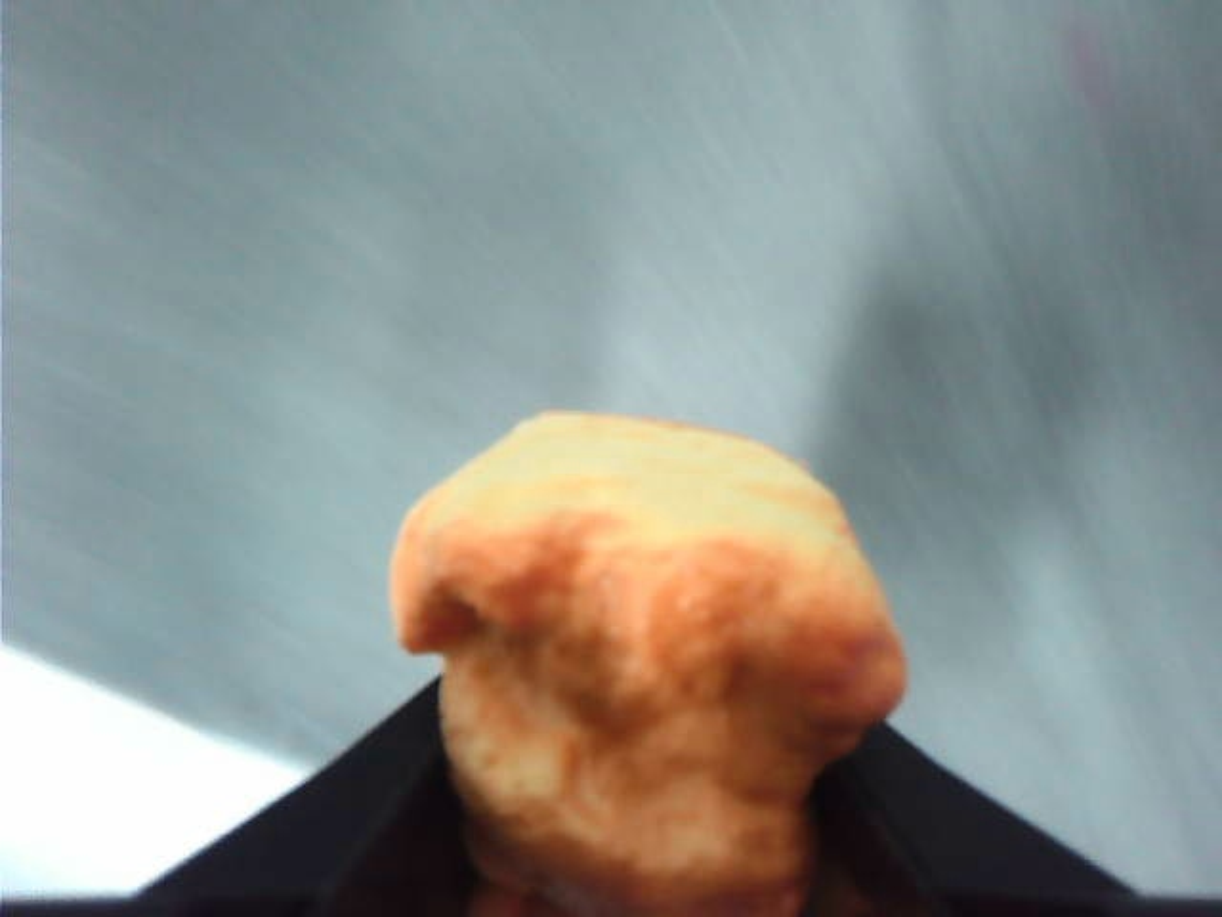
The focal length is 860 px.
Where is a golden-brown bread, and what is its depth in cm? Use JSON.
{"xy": [652, 606], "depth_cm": 7.7}
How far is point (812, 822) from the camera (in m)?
0.089
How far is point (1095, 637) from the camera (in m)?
0.227
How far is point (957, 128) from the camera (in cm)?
22.5
